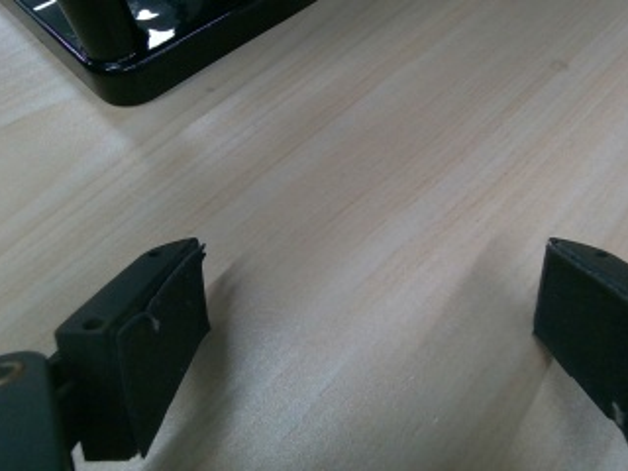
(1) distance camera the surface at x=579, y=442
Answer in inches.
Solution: The surface at x=579, y=442 sits about 3.4 inches away.
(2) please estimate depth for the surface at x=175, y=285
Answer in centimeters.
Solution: 7.7 centimeters or so.
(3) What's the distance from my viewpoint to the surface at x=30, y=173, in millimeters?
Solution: I'd estimate 126 millimeters.
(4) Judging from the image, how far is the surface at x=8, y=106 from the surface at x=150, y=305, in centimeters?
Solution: My estimate is 11.4 centimeters.
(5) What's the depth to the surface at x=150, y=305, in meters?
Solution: I'd estimate 0.068 meters.
